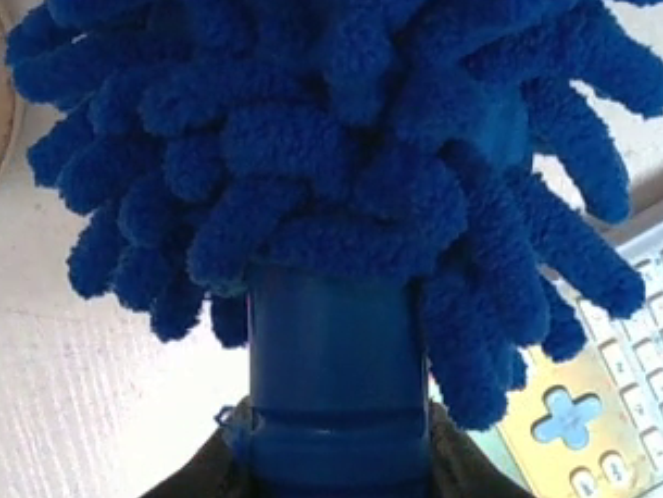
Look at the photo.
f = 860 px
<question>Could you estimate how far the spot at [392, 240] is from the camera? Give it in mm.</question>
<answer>101 millimeters.</answer>
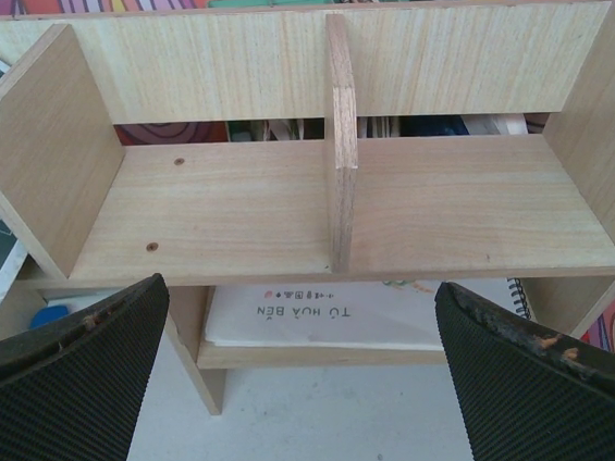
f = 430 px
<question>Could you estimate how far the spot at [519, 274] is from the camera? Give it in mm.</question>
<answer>283 millimeters.</answer>
